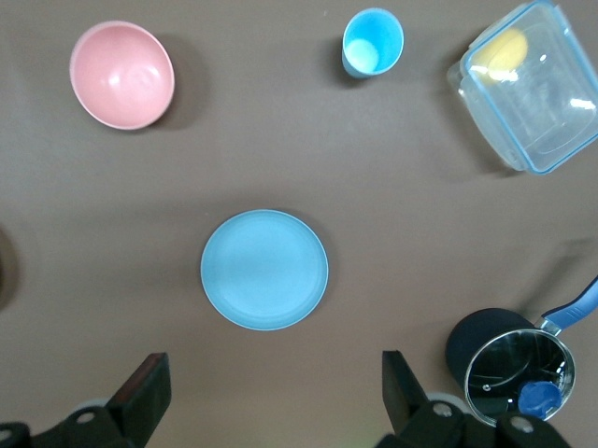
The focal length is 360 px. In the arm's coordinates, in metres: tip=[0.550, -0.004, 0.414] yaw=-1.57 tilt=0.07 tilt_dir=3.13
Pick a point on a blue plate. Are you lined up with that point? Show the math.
Blue plate: at (264, 263)
Going straight down, the gripper lands at: (292, 213)
Offset right in the image: about -0.045 m
Offset up in the image: about -0.081 m
Image right, in the arm's axes = (cos(yaw), sin(yaw)) = (cos(-1.57), sin(-1.57)) = (0.001, -1.000)
Image up, in the arm's axes = (-sin(yaw), cos(yaw)) = (1.000, 0.001)
Move = offset right * image right + offset up * image up = -0.045 * (0.001, -1.000) + (-0.081) * (1.000, 0.001) = (-0.081, 0.045) m
New position = tip + move = (0.550, -0.004) + (-0.081, 0.045) = (0.469, 0.041) m
Distance to move = sqrt((-0.081)^2 + 0.045^2) = 0.093 m
Lined up (within 0.02 m)? 0.093 >= 0.02, so no
